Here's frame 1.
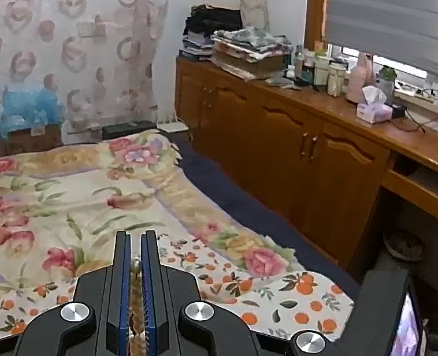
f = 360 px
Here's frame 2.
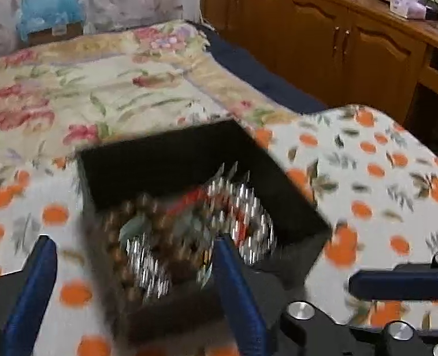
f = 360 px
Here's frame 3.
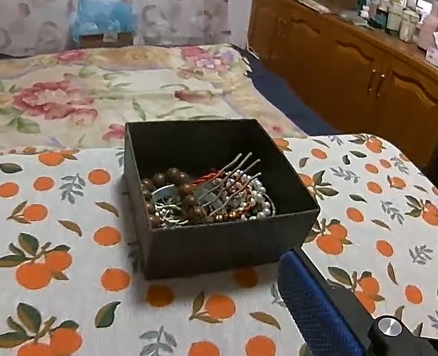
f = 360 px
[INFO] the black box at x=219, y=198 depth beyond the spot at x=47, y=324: 0.10 meters
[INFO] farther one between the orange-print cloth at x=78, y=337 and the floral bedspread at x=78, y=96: The floral bedspread
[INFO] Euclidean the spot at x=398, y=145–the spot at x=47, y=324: 1.51 meters
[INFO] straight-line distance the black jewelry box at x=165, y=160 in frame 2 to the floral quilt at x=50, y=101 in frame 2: 0.80 meters
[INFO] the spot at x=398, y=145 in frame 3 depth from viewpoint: 1.39 meters
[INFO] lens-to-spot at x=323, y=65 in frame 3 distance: 1.73 meters
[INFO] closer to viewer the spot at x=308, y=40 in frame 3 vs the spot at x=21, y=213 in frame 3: The spot at x=21, y=213 in frame 3
